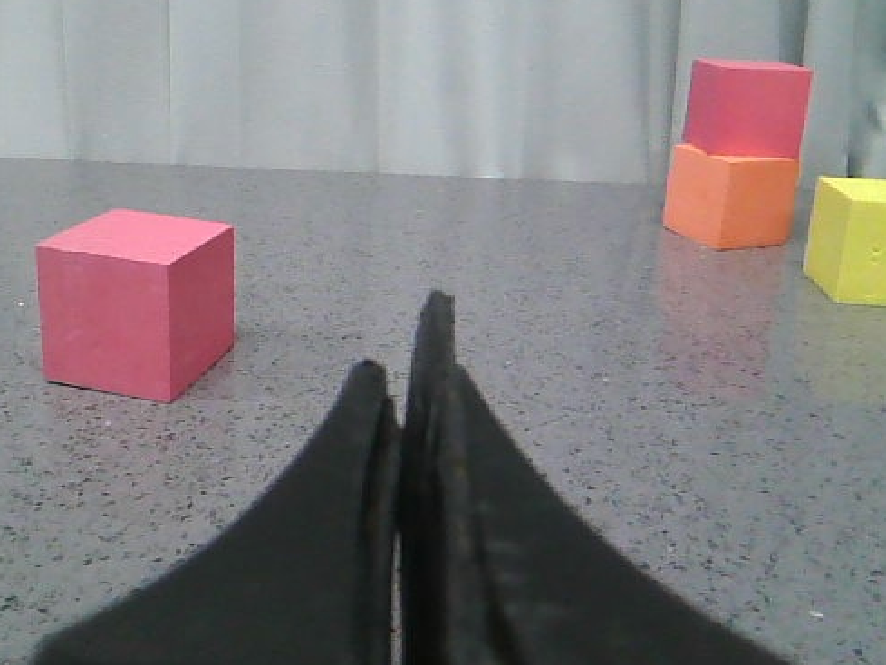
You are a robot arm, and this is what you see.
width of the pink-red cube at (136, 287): 8 cm.
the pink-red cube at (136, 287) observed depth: 36 cm.
